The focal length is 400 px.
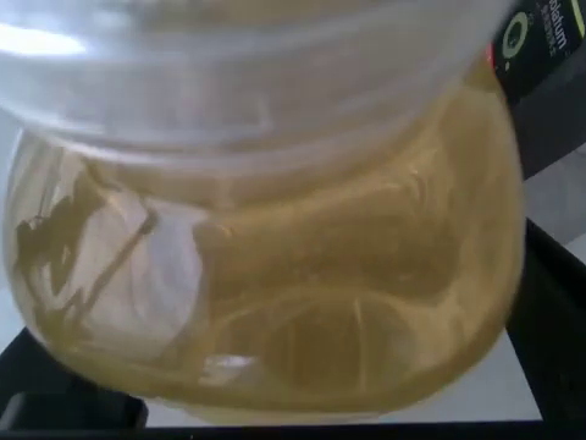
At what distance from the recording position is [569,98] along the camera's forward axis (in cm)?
12.7

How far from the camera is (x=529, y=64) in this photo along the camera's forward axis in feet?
0.436

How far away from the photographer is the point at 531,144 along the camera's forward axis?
0.479 feet

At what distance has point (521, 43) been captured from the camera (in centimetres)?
13.5

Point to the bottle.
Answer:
[256,245]

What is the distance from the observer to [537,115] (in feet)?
0.448

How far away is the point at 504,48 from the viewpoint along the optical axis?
143mm

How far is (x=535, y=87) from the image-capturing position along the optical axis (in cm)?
13.1
